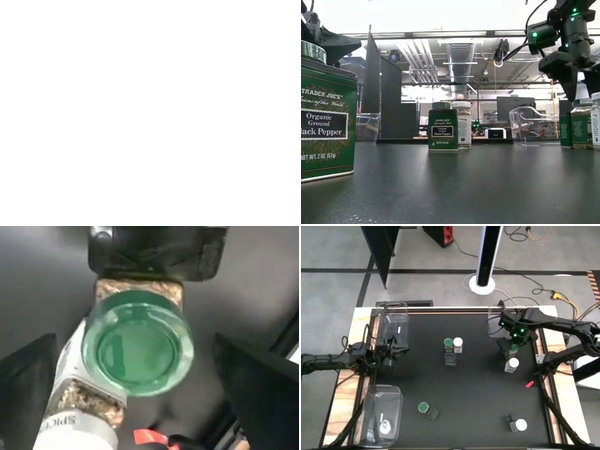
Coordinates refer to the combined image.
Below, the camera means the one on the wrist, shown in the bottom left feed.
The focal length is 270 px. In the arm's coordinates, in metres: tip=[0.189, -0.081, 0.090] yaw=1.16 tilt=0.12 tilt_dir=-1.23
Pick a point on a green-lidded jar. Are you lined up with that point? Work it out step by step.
Green-lidded jar: at (138, 346)
Where the gripper would land: (142, 346)
Error right in the picture ≈ -0.002 m
Error up in the picture ≈ 0.006 m
Picture right, in the arm's axes = (cos(yaw), sin(yaw)) = (cos(1.16), sin(1.16)) = (0.399, 0.917)
Picture up, in the arm's axes = (-sin(yaw), cos(yaw)) = (-0.917, 0.399)
Move = error right * picture right + error up * picture up = -0.002 * (0.399, 0.917) + 0.006 * (-0.917, 0.399) = (-0.006, 0.001) m
Goal = tip + move = (0.189, -0.081) + (-0.006, 0.001) = (0.183, -0.080) m
Distance to move = sqrt((-0.006)^2 + 0.001^2) = 0.006 m
Lined up (within 0.02 m)? 0.006 < 0.02, so yes
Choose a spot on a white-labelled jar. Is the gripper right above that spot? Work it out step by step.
White-labelled jar: at (81, 413)
Where the gripper would land: (142, 346)
Error right in the picture ≈ -0.030 m
Error up in the picture ≈ -0.049 m
Picture right, in the arm's axes = (cos(yaw), sin(yaw)) = (cos(1.16), sin(1.16)) = (0.399, 0.917)
Picture up, in the arm's axes = (-sin(yaw), cos(yaw)) = (-0.917, 0.399)
Move = error right * picture right + error up * picture up = -0.030 * (0.399, 0.917) + (-0.049) * (-0.917, 0.399) = (0.033, -0.047) m
Goal = tip + move = (0.189, -0.081) + (0.033, -0.047) = (0.222, -0.128) m
Distance to move = sqrt(0.033^2 + (-0.047)^2) = 0.057 m
Lined up (within 0.02 m)? 0.057 >= 0.02, so no
